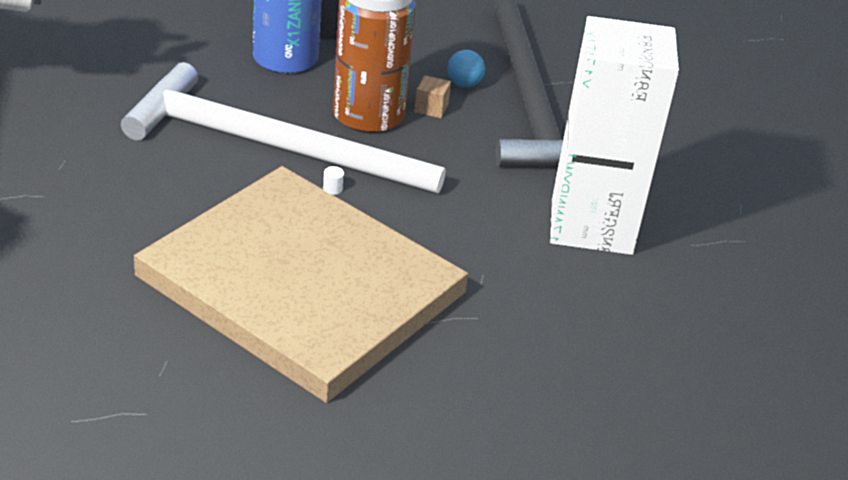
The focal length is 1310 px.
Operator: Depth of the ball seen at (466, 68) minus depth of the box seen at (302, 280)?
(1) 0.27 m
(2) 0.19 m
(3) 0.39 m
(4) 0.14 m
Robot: (1)
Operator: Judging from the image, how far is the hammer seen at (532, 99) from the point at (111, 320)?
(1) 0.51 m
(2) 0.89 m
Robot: (1)
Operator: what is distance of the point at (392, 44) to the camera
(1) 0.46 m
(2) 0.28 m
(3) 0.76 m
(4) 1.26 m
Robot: (4)
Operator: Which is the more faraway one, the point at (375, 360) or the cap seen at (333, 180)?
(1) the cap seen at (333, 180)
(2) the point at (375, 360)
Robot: (1)
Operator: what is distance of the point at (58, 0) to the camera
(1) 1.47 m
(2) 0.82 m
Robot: (1)
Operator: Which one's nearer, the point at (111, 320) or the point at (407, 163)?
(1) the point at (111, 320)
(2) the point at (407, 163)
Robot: (1)
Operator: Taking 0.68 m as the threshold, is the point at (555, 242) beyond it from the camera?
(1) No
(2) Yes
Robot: (2)
